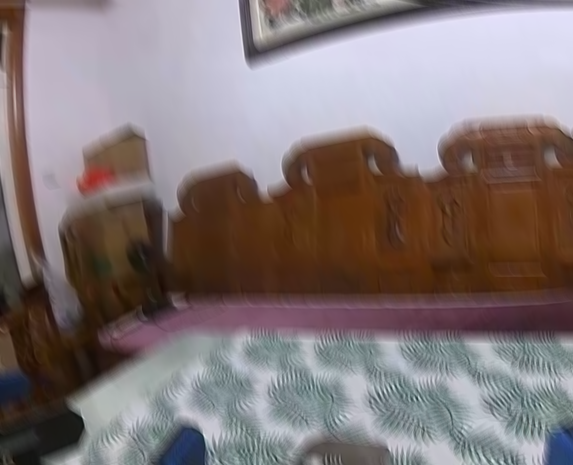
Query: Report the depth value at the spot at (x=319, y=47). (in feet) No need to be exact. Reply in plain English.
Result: The spot at (x=319, y=47) has a depth from the camera of 6 ft.
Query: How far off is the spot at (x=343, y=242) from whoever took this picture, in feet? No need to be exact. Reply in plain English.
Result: The spot at (x=343, y=242) appears at a camera distance of 6 ft.
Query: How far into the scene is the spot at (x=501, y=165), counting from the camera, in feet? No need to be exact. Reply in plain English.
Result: The estimated depth of the spot at (x=501, y=165) from the camera is 5 ft.
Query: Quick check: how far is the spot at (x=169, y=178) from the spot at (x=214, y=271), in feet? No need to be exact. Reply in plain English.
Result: The Euclidean distance from the spot at (x=169, y=178) to the spot at (x=214, y=271) measures 2 ft.
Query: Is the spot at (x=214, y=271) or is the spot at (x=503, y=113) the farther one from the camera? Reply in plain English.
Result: Of the spot at (x=214, y=271) and the spot at (x=503, y=113), the one farther from the camera is the spot at (x=214, y=271).
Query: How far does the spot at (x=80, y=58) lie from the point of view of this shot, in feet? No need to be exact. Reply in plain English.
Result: The distance from the camera to the spot at (x=80, y=58) is 8 ft.
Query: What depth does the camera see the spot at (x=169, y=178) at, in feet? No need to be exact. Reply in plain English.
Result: The z-distance from the camera to the spot at (x=169, y=178) is 8 ft.
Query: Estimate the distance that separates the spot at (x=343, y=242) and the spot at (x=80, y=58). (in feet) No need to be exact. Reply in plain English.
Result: The spot at (x=343, y=242) and the spot at (x=80, y=58) are 7 ft apart.
